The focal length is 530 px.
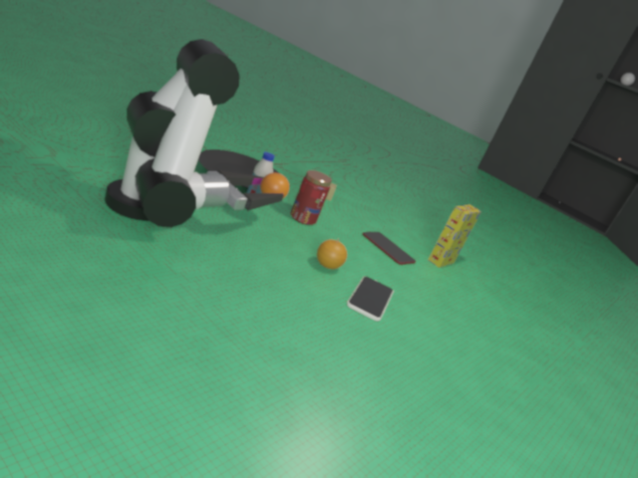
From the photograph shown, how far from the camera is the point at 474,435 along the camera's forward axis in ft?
2.924

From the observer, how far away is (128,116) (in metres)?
1.090

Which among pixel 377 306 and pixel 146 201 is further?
pixel 377 306

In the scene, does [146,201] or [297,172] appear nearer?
[146,201]

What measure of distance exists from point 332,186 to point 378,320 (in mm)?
623

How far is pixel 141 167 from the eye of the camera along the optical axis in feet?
3.530

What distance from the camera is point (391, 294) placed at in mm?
1215

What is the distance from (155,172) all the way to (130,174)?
10.0cm

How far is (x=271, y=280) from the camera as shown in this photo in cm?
109.9

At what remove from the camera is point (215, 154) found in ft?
5.212

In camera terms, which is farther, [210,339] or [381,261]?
[381,261]

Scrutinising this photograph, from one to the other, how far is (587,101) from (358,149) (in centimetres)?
114.1

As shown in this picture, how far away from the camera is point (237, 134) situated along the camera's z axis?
1888mm

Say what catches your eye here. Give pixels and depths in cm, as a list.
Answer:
- phone (370,298): 116.4 cm
- box (454,235): 143.4 cm
- jar (311,197): 136.8 cm

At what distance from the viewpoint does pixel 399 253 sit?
1442mm

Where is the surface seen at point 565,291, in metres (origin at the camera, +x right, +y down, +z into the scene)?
(0.773, 0.164, 1.672)

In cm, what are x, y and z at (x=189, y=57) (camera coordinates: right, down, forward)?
(-24.9, -35.1, 103.1)

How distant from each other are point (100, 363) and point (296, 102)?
7.169ft
